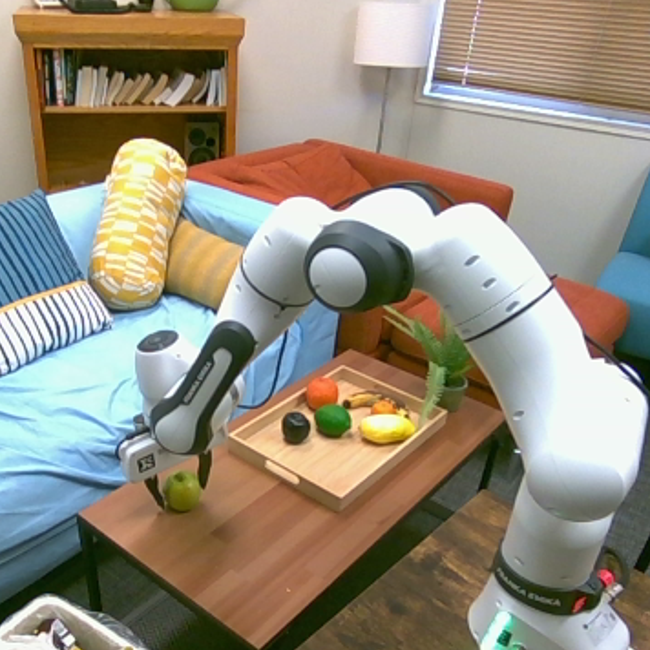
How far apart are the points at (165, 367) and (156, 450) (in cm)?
17.6
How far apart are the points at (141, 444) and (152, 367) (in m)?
0.154
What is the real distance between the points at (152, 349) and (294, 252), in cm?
31.7
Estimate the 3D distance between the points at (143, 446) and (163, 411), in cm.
17.3
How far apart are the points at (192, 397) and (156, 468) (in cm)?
27.1
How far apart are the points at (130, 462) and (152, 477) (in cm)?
6.9
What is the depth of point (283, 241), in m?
0.888
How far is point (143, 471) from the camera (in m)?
1.250
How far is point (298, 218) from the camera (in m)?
0.874
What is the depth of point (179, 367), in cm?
113.4
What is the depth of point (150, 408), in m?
1.186
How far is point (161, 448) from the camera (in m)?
1.247
